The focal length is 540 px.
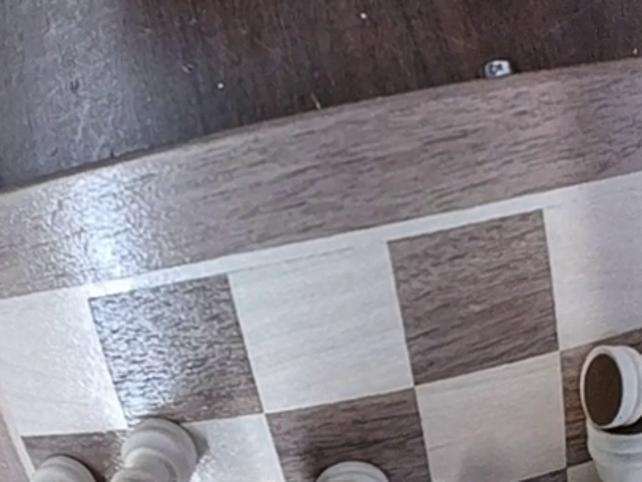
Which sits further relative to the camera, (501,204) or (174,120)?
(174,120)

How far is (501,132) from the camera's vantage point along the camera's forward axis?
0.095 m

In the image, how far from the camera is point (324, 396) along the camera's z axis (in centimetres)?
10.4

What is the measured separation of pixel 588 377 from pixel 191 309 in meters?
0.080

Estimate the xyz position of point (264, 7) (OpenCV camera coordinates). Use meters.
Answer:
(-0.013, -0.053, 0.116)

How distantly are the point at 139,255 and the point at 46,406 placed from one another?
4.4cm

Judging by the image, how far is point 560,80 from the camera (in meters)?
0.092

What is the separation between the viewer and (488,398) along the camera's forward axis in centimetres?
10.3

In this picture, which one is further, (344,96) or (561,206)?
(344,96)

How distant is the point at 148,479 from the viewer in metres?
0.088

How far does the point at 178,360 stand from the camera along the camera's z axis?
104mm

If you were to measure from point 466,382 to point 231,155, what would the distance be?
0.208 ft

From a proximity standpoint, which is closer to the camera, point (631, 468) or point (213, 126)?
point (631, 468)

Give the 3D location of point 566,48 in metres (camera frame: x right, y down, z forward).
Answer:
(0.059, -0.046, 0.114)

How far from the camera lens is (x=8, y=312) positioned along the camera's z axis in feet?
0.343

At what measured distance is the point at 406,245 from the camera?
0.324 ft

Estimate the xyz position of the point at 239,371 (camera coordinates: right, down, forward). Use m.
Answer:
(-0.016, 0.026, 0.104)

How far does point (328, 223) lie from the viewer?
0.324ft

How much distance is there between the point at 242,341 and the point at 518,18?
95mm

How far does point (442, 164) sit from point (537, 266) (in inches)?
1.08

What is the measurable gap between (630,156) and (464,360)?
5.2 cm
